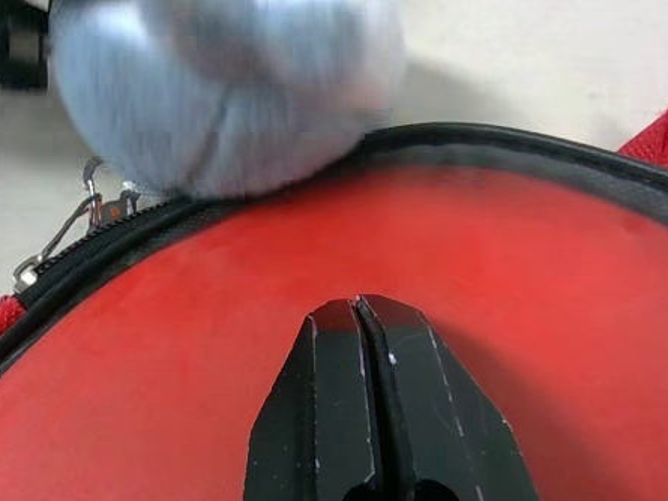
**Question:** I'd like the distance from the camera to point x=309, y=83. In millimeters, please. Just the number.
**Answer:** 115

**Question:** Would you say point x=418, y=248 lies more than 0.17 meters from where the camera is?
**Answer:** no

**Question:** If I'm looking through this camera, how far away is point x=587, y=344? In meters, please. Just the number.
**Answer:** 0.102

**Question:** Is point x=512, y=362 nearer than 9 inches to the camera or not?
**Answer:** yes

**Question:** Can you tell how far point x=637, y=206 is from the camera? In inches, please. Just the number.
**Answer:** 4.6

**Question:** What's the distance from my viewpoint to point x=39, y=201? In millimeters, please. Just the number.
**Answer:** 158

